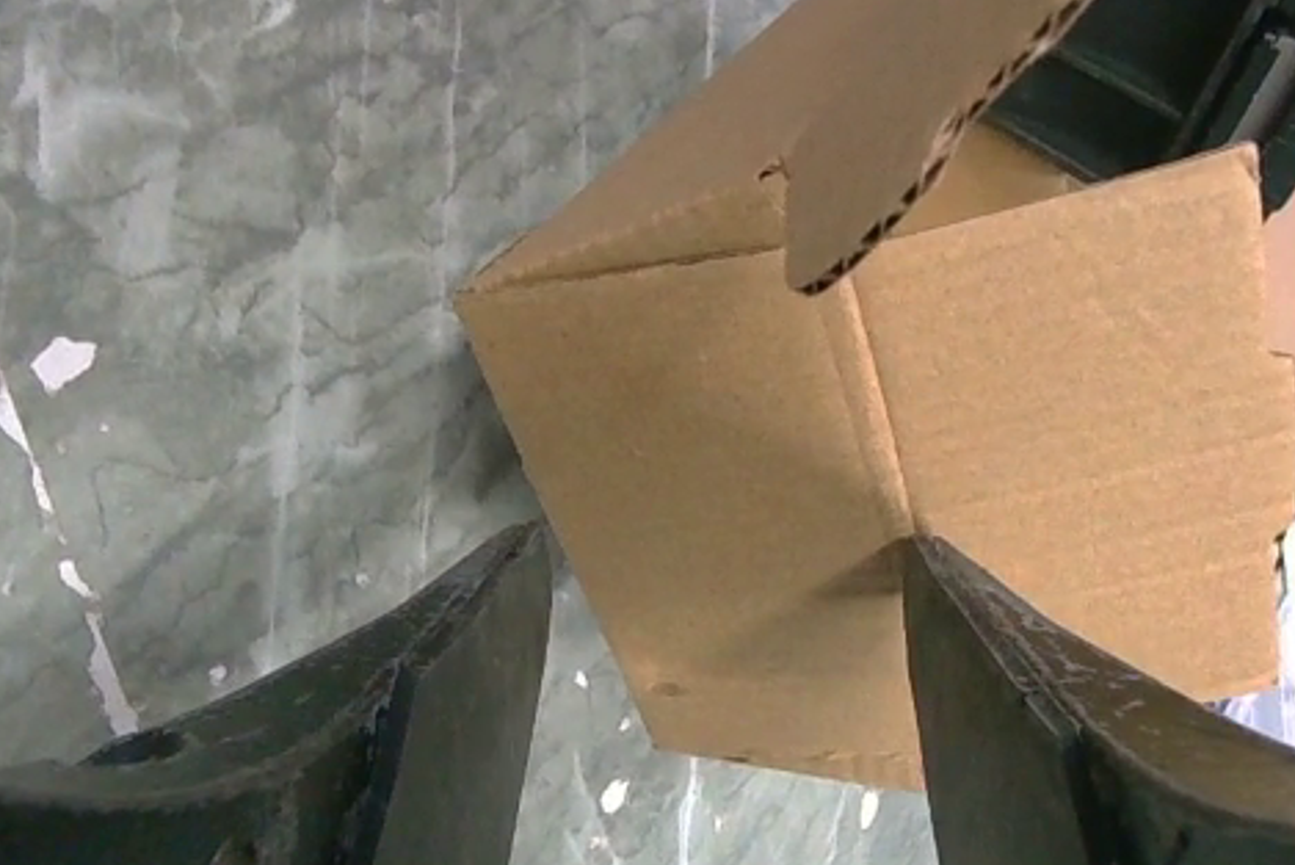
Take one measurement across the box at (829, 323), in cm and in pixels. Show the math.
True span ~ 10.4 cm
Edges: (507, 417), (1258, 200)
Apparent span = sqrt((1258 - 507)**2 + (417 - 200)**2) = 782 px
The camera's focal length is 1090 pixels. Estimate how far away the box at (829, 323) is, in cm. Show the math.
Depth = focal length * true span / apparent span = 1090 * 10.4 / 782 = 14.5 cm
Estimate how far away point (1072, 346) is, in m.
0.14
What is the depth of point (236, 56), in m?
0.18
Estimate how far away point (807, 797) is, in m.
0.29
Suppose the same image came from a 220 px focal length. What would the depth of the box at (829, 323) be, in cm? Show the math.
Depth = focal length * true span / apparent span = 220 * 10.4 / 782 = 2.9 cm
